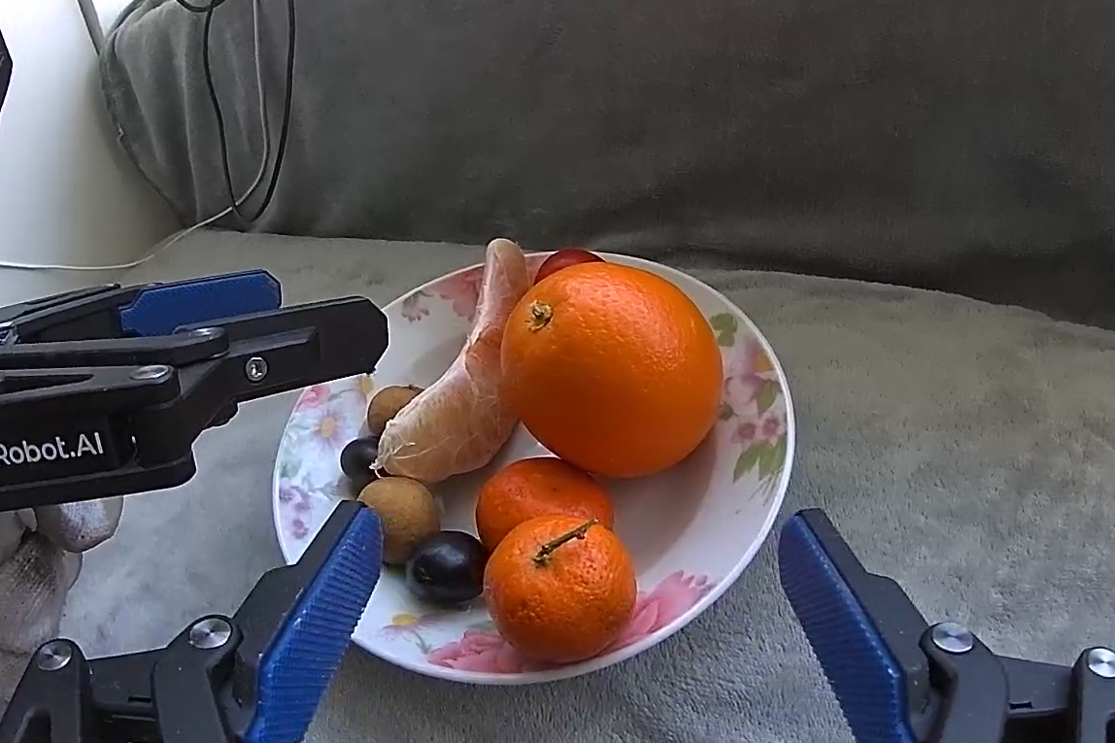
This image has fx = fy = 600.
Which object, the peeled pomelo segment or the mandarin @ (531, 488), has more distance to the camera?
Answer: the peeled pomelo segment
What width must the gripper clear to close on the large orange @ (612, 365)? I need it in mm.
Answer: roughly 65 millimetres
